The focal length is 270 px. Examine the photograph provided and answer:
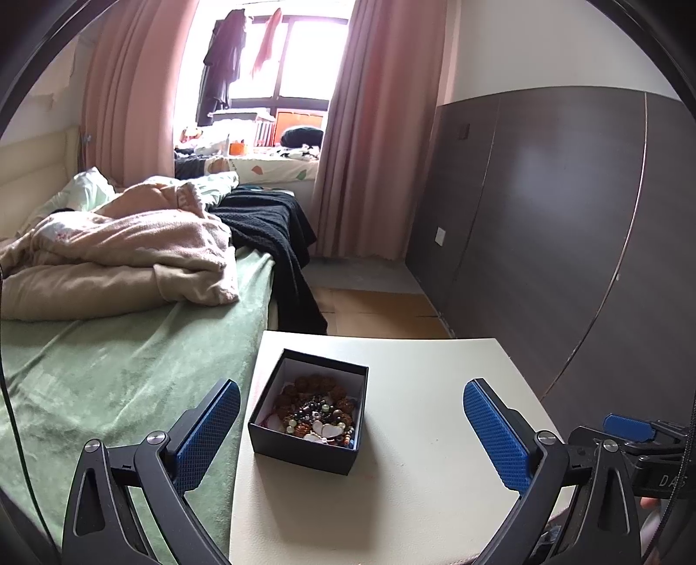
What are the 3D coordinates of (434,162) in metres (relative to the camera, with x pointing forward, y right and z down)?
(1.426, 0.519, -0.856)

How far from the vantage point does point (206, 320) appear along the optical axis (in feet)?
1.34

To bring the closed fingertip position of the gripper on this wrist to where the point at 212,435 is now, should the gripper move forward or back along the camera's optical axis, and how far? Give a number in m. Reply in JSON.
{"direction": "back", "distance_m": 0.054}

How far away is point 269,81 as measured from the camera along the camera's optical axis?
1.81 m

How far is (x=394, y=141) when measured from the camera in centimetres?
138.3

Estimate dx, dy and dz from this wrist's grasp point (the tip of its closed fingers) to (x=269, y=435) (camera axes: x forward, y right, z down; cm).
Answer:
(8.0, -7.2, 8.4)

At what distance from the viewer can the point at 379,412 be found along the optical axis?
31.5 centimetres

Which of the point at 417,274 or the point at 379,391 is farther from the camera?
the point at 417,274

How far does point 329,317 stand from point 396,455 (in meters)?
0.99

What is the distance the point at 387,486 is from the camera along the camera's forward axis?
227 mm

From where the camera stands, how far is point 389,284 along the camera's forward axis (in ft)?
5.24

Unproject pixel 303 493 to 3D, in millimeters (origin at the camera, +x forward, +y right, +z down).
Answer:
(209, -45, 185)

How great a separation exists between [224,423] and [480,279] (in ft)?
3.71

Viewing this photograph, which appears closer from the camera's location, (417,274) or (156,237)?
(156,237)

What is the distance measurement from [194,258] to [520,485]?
0.53 m

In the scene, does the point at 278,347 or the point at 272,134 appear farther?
the point at 272,134

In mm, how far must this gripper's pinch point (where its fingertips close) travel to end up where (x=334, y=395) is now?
174

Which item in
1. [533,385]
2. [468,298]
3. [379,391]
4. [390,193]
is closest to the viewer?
[379,391]

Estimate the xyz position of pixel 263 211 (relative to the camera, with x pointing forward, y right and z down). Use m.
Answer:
(0.973, -0.339, -0.355)

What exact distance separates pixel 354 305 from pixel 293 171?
93.8 cm

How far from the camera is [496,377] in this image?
0.39 meters

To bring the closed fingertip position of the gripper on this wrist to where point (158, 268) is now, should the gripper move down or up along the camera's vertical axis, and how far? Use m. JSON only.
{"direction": "up", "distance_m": 0.095}

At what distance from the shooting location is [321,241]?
5.427 ft

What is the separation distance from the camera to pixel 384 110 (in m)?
1.26

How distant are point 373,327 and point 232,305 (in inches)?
32.65

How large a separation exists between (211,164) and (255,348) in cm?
156.3

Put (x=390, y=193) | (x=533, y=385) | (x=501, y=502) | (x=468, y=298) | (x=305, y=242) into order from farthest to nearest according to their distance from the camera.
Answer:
1. (x=390, y=193)
2. (x=305, y=242)
3. (x=468, y=298)
4. (x=533, y=385)
5. (x=501, y=502)
